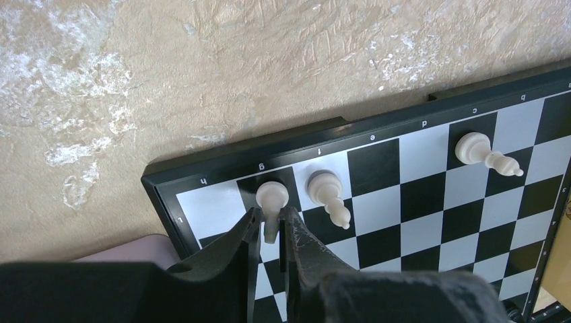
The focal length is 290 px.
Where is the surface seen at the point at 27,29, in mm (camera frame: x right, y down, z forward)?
(-114, -59, 125)

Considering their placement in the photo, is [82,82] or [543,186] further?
[543,186]

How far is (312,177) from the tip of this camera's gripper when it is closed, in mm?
32

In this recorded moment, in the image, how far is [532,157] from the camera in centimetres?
19.1

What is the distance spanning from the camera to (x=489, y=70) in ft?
0.576

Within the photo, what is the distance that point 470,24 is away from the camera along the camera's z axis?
6.33 inches

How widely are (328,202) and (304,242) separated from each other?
0.189 feet

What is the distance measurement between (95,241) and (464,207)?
242 millimetres

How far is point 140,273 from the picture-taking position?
0.106 ft

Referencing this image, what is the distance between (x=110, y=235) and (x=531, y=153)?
10.82 inches

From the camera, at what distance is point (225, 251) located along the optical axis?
0.282 ft

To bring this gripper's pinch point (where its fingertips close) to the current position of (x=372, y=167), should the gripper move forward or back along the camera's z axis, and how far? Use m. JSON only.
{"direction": "forward", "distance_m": 0.021}

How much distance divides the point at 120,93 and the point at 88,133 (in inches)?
1.10

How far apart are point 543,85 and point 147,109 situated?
0.224 meters

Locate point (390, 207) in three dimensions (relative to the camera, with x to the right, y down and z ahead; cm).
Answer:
(6.4, 2.8, 18.6)

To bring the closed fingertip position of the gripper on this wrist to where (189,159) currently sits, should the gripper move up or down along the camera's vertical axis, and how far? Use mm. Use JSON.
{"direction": "up", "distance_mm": 28}

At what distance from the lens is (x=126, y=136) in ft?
0.499

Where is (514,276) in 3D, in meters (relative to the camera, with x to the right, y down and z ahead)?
(0.196, 0.098, 0.249)

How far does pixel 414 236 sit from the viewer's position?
0.661ft

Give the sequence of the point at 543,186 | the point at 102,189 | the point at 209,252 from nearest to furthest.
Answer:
the point at 209,252 < the point at 102,189 < the point at 543,186

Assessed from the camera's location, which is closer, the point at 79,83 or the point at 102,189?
the point at 79,83

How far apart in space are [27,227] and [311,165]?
0.542 feet

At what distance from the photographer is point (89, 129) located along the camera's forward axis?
0.482 feet

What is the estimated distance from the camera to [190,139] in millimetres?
159

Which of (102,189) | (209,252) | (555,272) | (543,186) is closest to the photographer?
(209,252)

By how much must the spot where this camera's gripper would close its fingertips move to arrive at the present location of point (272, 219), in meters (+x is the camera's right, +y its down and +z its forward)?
(-0.001, 0.003, -0.004)

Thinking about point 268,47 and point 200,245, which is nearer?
point 268,47
